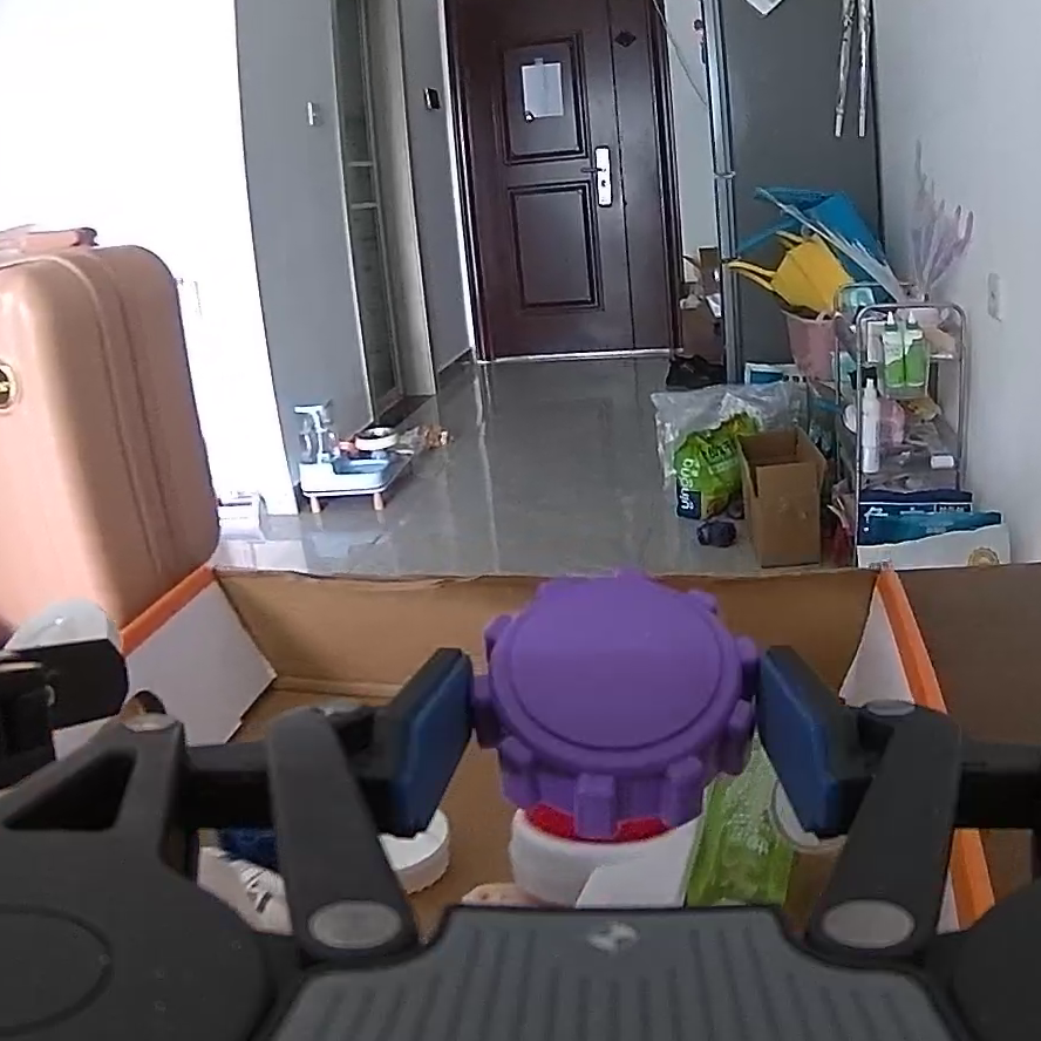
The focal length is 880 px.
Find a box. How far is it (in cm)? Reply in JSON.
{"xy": [786, 470], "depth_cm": 214.3}
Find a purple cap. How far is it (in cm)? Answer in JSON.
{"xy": [610, 703], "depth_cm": 13.3}
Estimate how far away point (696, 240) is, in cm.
453.1
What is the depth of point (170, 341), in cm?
48.5
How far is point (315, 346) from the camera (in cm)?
302.8
